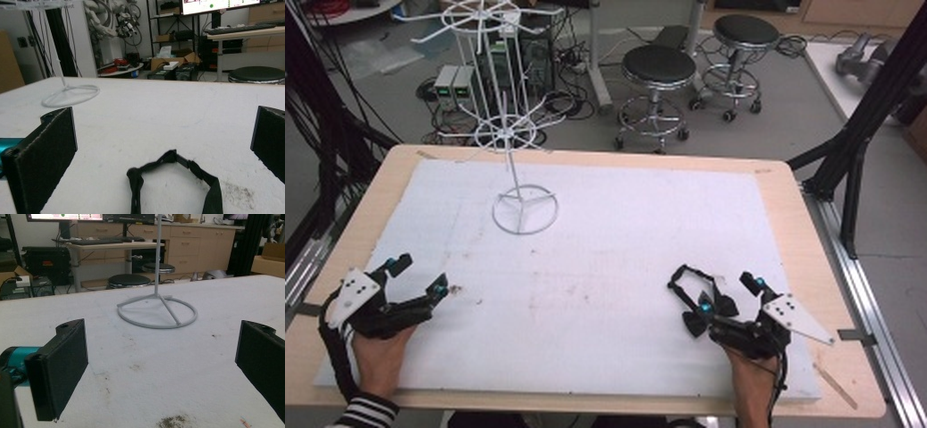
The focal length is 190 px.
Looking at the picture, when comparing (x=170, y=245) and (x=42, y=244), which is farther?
(x=42, y=244)

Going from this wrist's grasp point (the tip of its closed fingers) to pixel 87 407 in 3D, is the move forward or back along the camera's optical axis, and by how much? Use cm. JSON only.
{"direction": "forward", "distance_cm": 4.8}

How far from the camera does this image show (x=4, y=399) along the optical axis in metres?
0.050

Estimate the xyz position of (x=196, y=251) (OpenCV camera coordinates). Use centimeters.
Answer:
(71.5, -92.7, 255.8)

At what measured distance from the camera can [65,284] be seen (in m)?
2.588

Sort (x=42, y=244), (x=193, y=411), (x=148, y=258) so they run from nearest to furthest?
(x=193, y=411) → (x=148, y=258) → (x=42, y=244)

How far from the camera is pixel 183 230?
2.358 m

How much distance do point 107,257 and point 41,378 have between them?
2405mm

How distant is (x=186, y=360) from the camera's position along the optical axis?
0.222 meters

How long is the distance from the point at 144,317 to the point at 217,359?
14.1cm

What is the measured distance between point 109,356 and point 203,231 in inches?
105.81

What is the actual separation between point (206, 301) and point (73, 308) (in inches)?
10.45

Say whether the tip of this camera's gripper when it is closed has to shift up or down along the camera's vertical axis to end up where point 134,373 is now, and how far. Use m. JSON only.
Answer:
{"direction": "down", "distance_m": 0.047}

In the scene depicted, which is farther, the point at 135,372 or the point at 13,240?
the point at 13,240

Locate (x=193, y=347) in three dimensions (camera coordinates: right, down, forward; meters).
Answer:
(0.065, 0.034, 0.248)

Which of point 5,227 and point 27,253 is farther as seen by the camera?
point 5,227

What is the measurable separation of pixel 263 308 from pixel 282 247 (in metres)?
1.534

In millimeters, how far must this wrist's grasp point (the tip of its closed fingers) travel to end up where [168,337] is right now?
157

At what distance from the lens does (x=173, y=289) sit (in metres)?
0.473

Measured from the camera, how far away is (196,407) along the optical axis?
165 mm

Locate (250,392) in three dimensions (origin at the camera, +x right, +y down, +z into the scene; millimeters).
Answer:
(103, 67, 182)

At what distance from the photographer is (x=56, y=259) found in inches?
95.39

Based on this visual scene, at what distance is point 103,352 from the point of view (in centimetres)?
23.1

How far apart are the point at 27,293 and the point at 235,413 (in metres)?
1.509

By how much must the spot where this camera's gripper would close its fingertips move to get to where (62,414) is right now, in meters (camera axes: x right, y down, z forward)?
(-0.074, 0.067, 0.041)

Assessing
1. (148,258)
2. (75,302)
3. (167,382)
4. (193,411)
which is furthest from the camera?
(148,258)

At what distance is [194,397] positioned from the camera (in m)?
0.175
